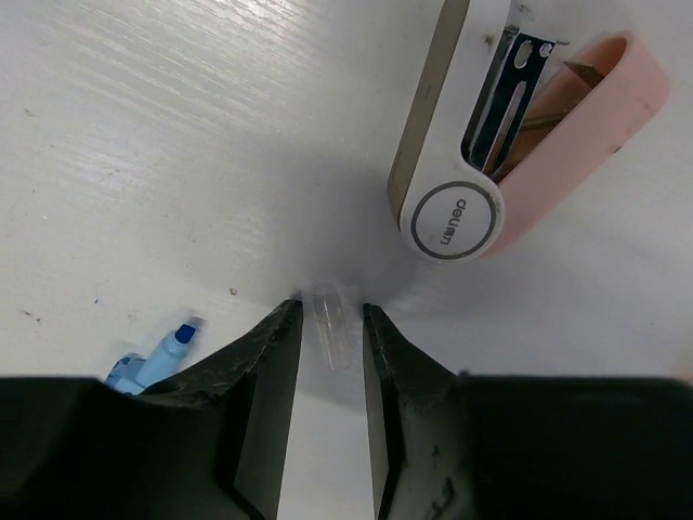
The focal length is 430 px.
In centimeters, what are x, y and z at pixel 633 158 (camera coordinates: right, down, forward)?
(8.4, -3.1, 12.3)

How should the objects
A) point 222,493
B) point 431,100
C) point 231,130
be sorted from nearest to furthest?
point 222,493 → point 431,100 → point 231,130

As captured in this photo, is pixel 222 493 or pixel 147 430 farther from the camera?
pixel 222 493

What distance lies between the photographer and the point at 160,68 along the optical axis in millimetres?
113

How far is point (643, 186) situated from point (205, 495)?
0.140 m

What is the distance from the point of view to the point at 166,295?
0.489 feet

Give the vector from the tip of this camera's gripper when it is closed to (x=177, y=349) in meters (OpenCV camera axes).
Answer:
(-0.054, 0.014, 0.002)

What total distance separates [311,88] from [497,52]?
4.8 cm

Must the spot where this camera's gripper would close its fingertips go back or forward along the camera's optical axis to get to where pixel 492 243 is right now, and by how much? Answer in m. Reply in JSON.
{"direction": "back", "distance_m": 0.041}

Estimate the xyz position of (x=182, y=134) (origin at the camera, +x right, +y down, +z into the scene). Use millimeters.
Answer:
(-47, -37, 121)

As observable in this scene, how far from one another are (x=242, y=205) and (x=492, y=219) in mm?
74

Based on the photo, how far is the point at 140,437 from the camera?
0.044 m

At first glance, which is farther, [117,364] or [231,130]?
[117,364]

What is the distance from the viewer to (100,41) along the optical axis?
11.0 centimetres

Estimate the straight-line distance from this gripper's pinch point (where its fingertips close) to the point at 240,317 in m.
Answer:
0.032

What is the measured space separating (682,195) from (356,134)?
101 millimetres

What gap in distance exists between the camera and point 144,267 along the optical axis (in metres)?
0.143

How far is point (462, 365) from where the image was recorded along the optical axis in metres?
0.163

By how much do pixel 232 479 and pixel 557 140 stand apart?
9.8cm

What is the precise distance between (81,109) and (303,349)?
0.342 feet

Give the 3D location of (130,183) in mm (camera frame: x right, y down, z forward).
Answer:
(-66, -24, 129)

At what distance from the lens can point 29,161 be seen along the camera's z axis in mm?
126

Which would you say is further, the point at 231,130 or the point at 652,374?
the point at 652,374

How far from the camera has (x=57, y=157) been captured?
125mm

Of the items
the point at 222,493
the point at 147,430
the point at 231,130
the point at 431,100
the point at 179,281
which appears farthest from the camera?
the point at 179,281

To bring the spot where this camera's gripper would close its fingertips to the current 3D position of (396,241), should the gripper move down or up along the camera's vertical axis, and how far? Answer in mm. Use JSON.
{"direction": "up", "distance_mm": 24}

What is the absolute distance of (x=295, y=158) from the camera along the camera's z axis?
0.124 meters
